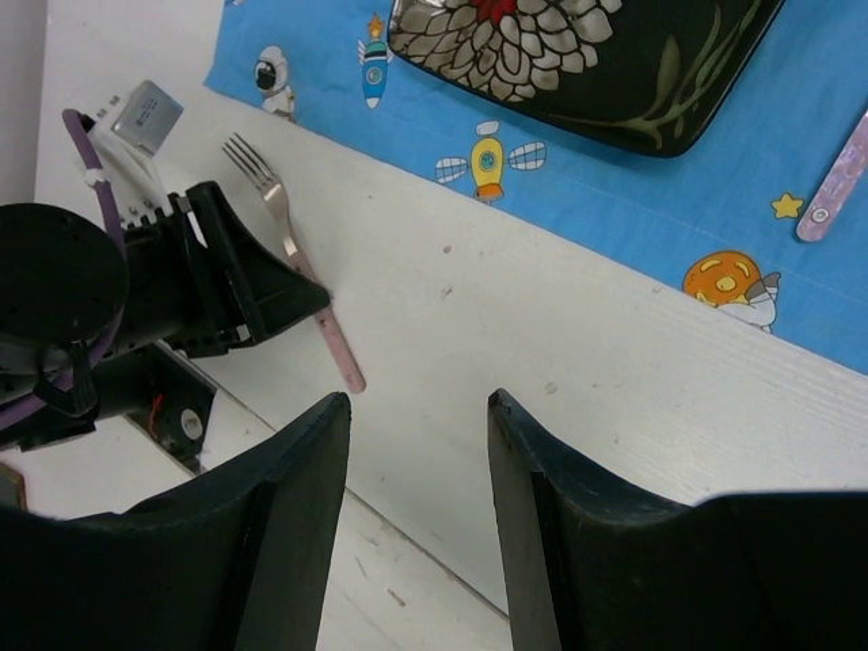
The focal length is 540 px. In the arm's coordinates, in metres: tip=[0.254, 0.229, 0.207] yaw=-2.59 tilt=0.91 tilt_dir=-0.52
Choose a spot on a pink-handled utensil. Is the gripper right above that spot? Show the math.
Pink-handled utensil: at (834, 176)
Where the gripper would land: (598, 333)
Error right in the image: about 0.105 m
Error up in the image: about 0.075 m
Image right, in the arm's axes = (cos(yaw), sin(yaw)) = (cos(-2.59), sin(-2.59)) = (-0.852, -0.524)
Image up, in the arm's axes = (-sin(yaw), cos(yaw)) = (0.524, -0.852)
Move = error right * image right + error up * image up = 0.105 * (-0.852, -0.524) + 0.075 * (0.524, -0.852) = (-0.050, -0.119) m
New position = tip + move = (0.254, 0.229) + (-0.050, -0.119) = (0.204, 0.110) m
Length of the move = sqrt((-0.050)^2 + (-0.119)^2) = 0.129 m
Lined up (within 0.02 m)? 0.129 >= 0.02, so no
